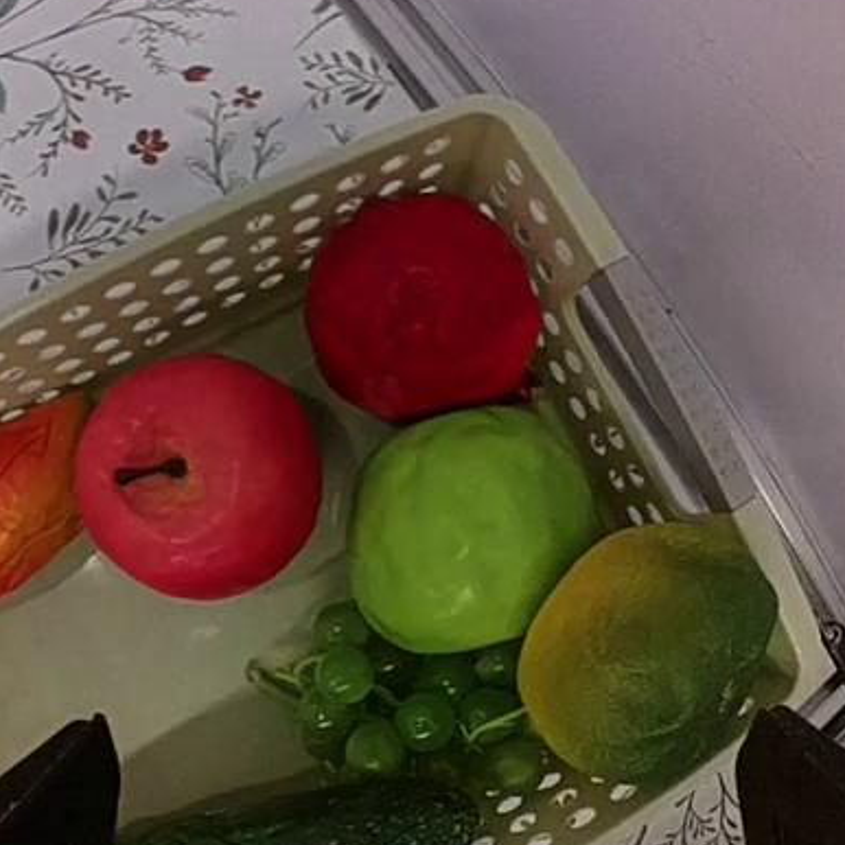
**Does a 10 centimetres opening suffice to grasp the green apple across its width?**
yes

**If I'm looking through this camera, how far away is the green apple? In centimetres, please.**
19.7 centimetres

